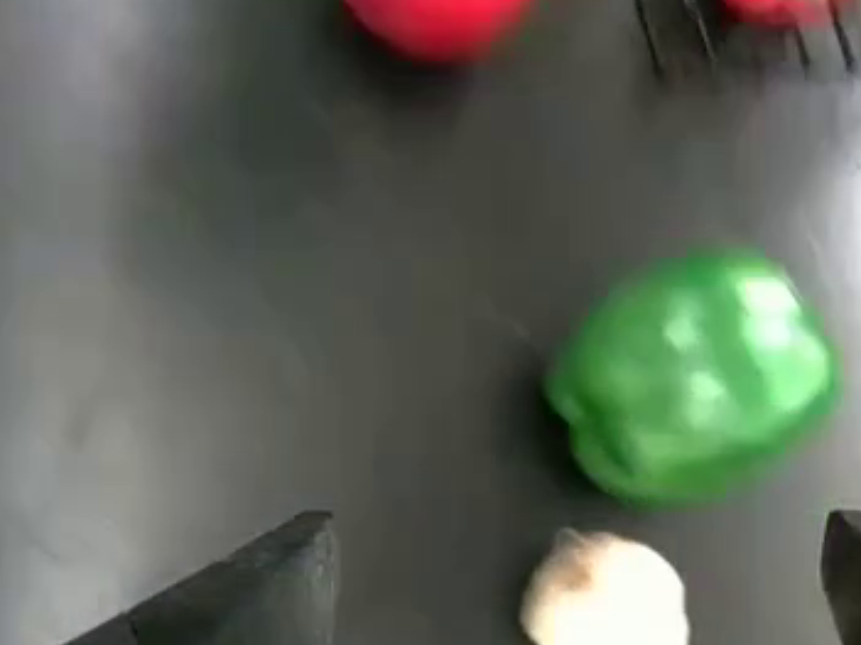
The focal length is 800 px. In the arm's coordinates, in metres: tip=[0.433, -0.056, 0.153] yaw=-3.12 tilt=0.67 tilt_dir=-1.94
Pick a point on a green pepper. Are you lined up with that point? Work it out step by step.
Green pepper: pixel (690, 378)
Going straight down, the gripper lands at: (419, 590)
Gap right in the image ≈ 0.062 m
Gap up in the image ≈ 0.056 m
Image right, in the arm's axes = (cos(yaw), sin(yaw)) = (cos(-3.12), sin(-3.12)) = (-1.000, -0.022)
Image up, in the arm's axes = (-sin(yaw), cos(yaw)) = (0.022, -1.000)
Move = gap right * image right + gap up * image up = 0.062 * (-1.000, -0.022) + 0.056 * (0.022, -1.000) = (-0.061, -0.057) m
New position = tip + move = (0.433, -0.056) + (-0.061, -0.057) = (0.372, -0.113) m
Distance to move = sqrt((-0.061)^2 + (-0.057)^2) = 0.083 m
Lined up (within 0.02 m)? 0.083 >= 0.02, so no
